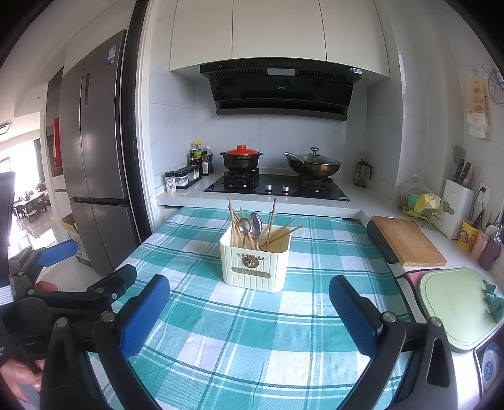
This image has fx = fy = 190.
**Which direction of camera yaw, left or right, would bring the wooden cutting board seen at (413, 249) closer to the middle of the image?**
right

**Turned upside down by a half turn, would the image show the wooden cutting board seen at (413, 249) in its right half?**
no

